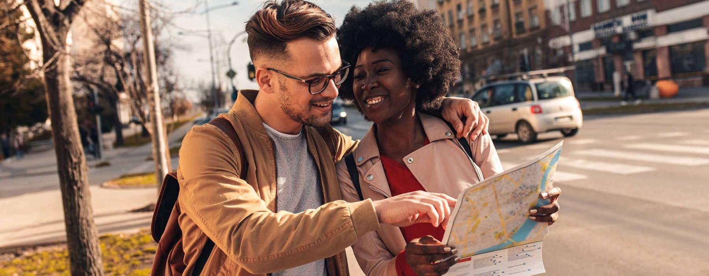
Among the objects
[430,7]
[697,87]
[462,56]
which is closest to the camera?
[430,7]

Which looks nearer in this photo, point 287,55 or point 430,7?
point 287,55

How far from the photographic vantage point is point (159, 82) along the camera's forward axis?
83.5ft

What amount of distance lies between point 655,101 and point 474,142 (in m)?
27.4

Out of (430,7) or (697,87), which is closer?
(430,7)

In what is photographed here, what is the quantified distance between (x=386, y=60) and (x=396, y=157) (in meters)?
0.41

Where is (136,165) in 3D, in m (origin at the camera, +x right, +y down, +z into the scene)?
(-8.00, 1.00, 21.69)

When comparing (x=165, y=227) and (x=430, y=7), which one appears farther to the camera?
(x=430, y=7)

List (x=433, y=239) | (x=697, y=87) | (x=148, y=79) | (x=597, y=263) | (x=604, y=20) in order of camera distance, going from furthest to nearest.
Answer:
(x=604, y=20) → (x=697, y=87) → (x=148, y=79) → (x=597, y=263) → (x=433, y=239)

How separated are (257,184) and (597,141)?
44.4 ft

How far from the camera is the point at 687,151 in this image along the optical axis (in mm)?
11172

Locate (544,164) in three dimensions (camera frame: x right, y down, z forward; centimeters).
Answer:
(58, 8, 180)

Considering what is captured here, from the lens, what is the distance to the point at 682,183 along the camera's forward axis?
849cm

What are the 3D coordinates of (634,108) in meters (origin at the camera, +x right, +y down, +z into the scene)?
(10.86, -1.15, 22.94)

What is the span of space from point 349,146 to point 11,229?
8.69m

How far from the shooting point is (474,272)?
180 centimetres

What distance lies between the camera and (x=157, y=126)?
9.50m

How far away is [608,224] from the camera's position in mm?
6641

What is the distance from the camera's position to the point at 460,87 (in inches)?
1999

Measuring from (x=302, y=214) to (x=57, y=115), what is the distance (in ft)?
15.3

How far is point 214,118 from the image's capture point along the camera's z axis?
6.56 ft

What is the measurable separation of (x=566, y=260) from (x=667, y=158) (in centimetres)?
636

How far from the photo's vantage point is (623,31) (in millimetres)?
37000
